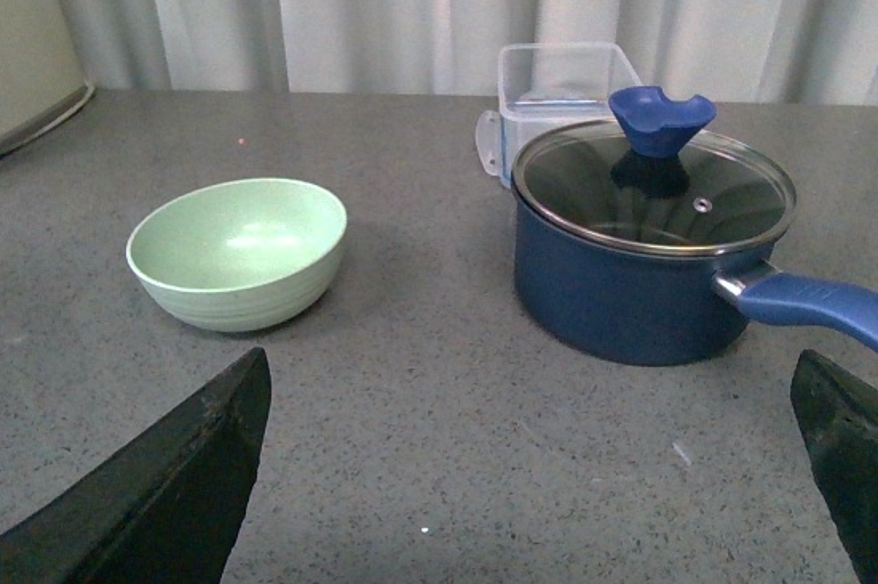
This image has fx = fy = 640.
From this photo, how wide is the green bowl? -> ~4.9 inches
